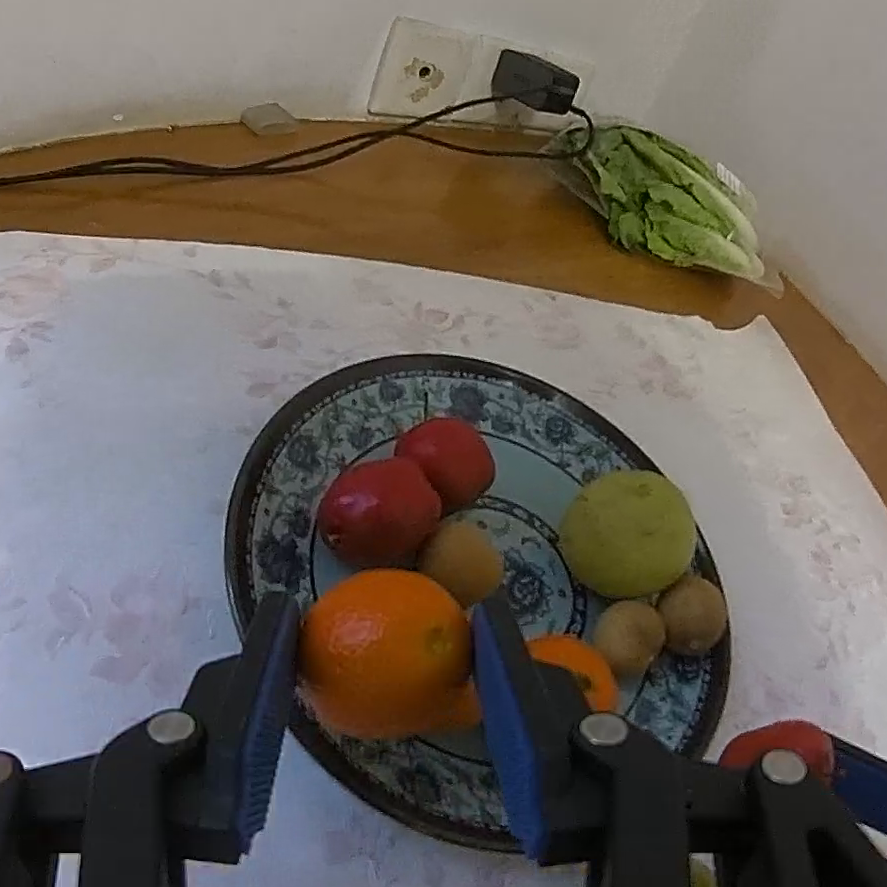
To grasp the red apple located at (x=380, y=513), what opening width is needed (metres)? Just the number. 0.031
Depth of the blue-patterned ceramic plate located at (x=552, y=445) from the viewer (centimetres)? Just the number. 23.9
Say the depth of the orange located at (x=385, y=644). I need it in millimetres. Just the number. 110
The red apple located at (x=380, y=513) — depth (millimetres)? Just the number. 167
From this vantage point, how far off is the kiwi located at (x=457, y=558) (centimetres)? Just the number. 17.0
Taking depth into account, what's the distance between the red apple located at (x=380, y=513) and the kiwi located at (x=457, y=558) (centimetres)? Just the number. 2.6
